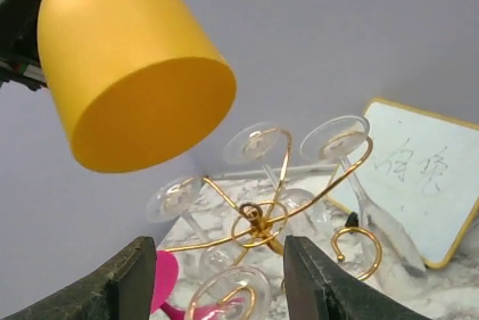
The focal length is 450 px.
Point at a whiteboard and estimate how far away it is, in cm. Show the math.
Position in the image: (431, 170)
Edges: (409, 234), (441, 116)
Size in pixels = sqrt((441 - 409)^2 + (234 - 116)^2) = 122 px
Real size: about 19.2 cm
Distance = focal length * real size / size in pixels = 450 * 19.2 / 122 = 70.8 cm
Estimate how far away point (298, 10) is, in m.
0.781
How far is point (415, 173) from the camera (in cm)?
71.2
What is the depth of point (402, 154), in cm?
74.7
